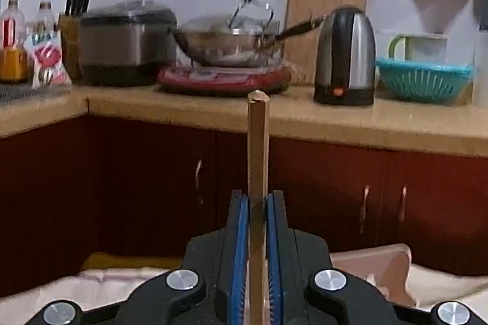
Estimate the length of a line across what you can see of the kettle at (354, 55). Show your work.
Real size ≈ 13.6 cm
Opposite edges: (317, 54), (375, 57)
Apparent size = sqrt((375 - 317)^2 + (57 - 54)^2) = 58 px
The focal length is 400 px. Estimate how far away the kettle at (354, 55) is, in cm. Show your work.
Depth = focal length * real size / apparent size = 400 * 13.6 / 58 = 93.8 cm
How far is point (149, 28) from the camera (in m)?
1.071
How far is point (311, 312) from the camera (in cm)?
7.0
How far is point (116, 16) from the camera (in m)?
1.016
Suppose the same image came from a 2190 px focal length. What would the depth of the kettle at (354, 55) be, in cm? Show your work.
Depth = focal length * real size / apparent size = 2190 * 13.6 / 58 = 513.5 cm
